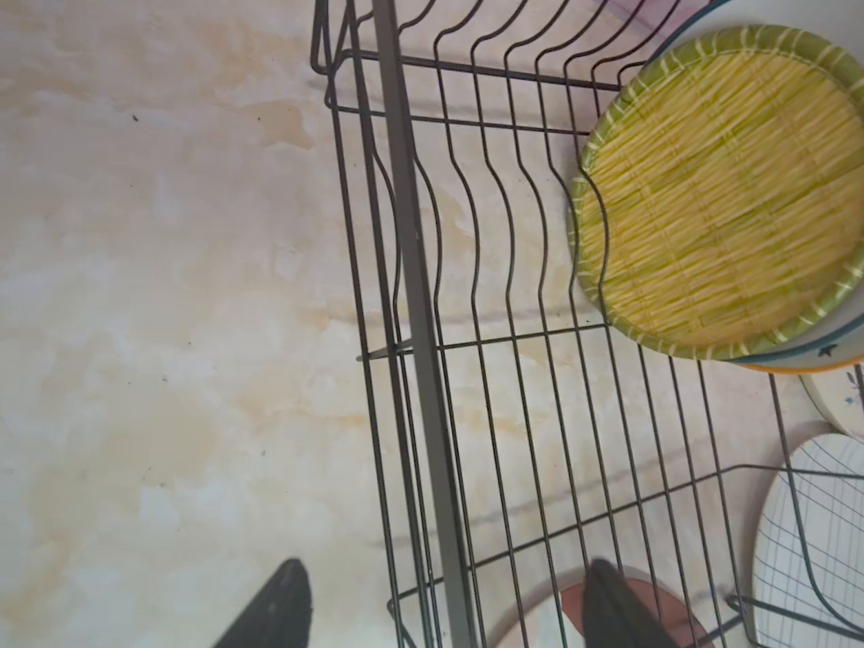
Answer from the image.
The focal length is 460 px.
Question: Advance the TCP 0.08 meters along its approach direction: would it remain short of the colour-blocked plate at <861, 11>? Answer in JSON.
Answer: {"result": true}

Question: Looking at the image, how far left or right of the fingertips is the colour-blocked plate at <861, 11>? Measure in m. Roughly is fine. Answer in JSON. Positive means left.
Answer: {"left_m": -0.21}

